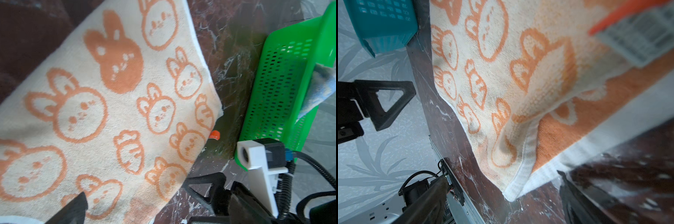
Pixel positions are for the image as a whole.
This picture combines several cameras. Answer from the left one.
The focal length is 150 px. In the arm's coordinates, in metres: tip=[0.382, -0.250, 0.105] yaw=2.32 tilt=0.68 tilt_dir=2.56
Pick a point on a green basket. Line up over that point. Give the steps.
Green basket: pixel (284, 80)
Going straight down, the gripper lands at: (104, 149)
Error right in the image ≈ 0.335 m
Error up in the image ≈ 0.057 m
Image right, in the arm's axes = (cos(yaw), sin(yaw)) = (cos(2.32), sin(2.32)) = (-0.681, 0.732)
Image up, in the arm's axes = (-sin(yaw), cos(yaw)) = (-0.732, -0.681)
Move = error right * image right + error up * image up = 0.335 * (-0.681, 0.732) + 0.057 * (-0.732, -0.681) = (-0.270, 0.206) m
Goal = tip + move = (0.382, -0.250) + (-0.270, 0.206) = (0.112, -0.044) m
Distance to move = sqrt((-0.270)^2 + 0.206^2) = 0.340 m
Lined up to begin with (within 0.02 m)? 0.340 >= 0.02, so no
